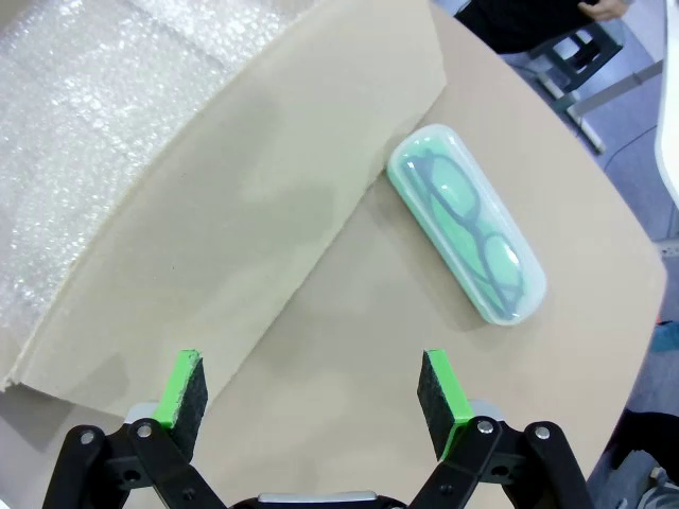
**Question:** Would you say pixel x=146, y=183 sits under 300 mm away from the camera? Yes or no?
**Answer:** yes

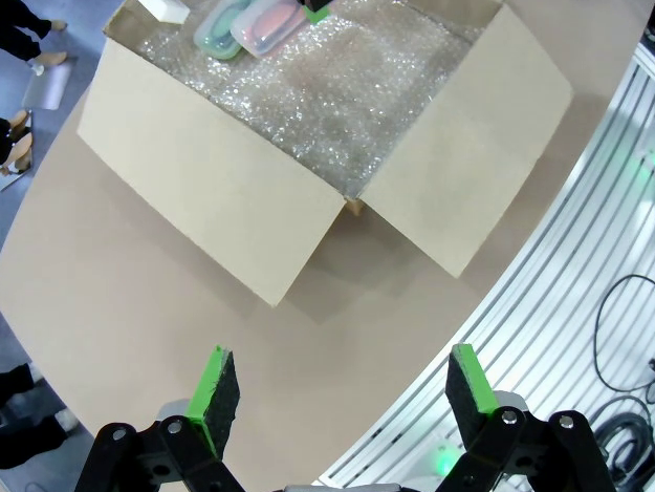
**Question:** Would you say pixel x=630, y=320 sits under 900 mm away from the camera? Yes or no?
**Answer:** yes

